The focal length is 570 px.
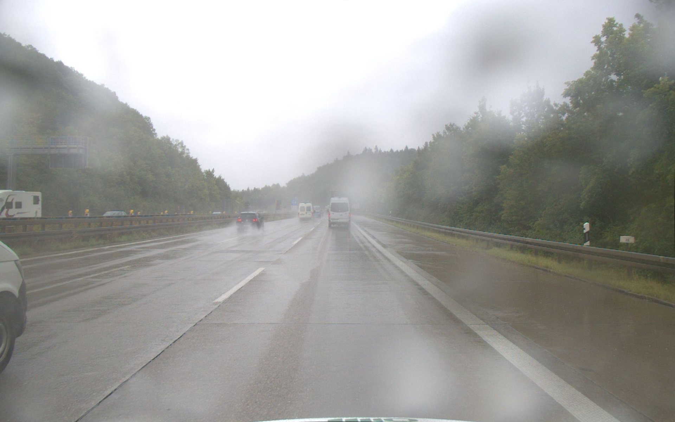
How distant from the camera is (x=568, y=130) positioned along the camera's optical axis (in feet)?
83.9

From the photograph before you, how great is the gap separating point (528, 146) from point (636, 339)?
24.2 meters

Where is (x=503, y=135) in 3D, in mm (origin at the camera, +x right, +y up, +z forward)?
(10706, 4584, 37800)

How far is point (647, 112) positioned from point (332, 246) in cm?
3415

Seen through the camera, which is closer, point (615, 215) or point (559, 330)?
point (559, 330)

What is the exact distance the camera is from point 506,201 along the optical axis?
109 ft

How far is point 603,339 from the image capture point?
6.90m

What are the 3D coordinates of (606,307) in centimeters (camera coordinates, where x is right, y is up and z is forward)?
(404, -147, 870)

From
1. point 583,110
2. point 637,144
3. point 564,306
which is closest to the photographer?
point 564,306

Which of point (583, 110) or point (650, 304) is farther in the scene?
point (583, 110)

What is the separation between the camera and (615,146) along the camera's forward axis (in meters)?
22.0

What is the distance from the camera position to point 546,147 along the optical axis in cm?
2888

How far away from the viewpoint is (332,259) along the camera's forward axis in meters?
49.3

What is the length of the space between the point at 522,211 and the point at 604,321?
78.6ft

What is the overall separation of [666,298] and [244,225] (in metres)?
32.9

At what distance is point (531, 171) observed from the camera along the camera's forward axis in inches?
1170

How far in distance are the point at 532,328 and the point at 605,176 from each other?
16910mm

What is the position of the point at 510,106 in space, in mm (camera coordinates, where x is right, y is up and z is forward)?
(11393, 6557, 38472)

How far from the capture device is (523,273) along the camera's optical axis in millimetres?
16902

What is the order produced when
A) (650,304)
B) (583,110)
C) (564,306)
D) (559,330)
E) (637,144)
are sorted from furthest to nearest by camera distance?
(583,110), (637,144), (650,304), (564,306), (559,330)

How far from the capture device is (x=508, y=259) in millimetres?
18278

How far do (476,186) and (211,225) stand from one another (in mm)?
21793

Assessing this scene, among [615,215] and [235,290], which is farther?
[615,215]
